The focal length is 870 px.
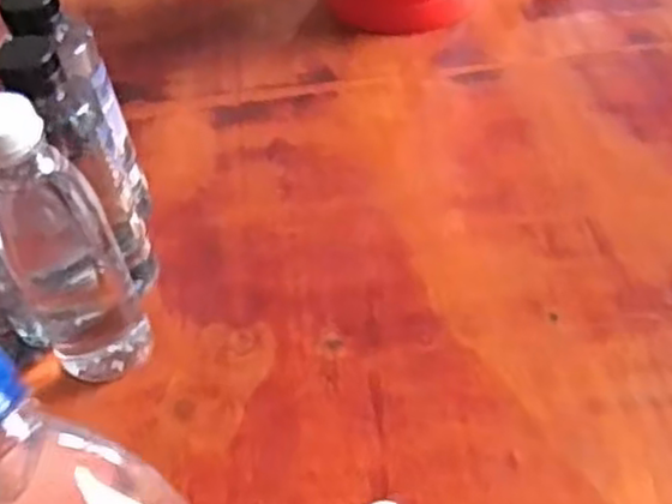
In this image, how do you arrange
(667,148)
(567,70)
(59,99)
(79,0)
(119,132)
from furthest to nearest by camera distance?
(79,0) > (567,70) > (667,148) > (119,132) > (59,99)

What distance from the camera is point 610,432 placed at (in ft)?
1.533

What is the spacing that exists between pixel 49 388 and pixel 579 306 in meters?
0.318

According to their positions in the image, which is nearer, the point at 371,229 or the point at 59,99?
the point at 59,99

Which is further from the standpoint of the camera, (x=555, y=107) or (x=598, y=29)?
(x=598, y=29)

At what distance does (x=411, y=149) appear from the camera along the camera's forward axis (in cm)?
63.1

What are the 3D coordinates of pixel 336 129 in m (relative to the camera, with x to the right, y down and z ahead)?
(0.001, -0.093, 0.655)

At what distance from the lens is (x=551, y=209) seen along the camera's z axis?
0.578 metres

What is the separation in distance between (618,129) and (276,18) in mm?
313

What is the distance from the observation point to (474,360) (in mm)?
505

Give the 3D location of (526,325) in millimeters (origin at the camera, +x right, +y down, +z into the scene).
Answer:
(114, 44, 517)

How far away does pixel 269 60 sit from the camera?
2.359 ft

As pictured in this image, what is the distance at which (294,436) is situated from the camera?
19.10 inches

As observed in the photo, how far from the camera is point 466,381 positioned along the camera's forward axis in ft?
1.633

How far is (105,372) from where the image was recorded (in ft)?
1.715

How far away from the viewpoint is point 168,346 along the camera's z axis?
535mm

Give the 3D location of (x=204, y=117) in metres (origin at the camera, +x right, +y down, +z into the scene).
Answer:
(-0.101, -0.105, 0.677)

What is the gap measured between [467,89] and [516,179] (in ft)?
0.353

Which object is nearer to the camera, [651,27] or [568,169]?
[568,169]

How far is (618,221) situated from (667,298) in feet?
0.224

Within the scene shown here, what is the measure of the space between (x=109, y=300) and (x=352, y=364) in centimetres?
14.5

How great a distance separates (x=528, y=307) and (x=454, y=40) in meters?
0.285

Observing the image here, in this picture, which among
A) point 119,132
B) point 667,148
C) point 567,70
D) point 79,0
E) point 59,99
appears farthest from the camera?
point 79,0
